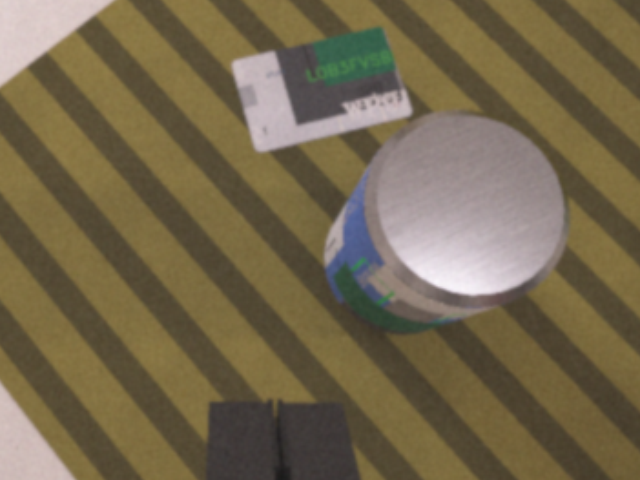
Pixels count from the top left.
The card near [320, 88] sits 0.384 m from the camera.
The can near [447, 223] sits 0.260 m from the camera.
The point at [227, 386] appears at a camera distance of 0.344 m.
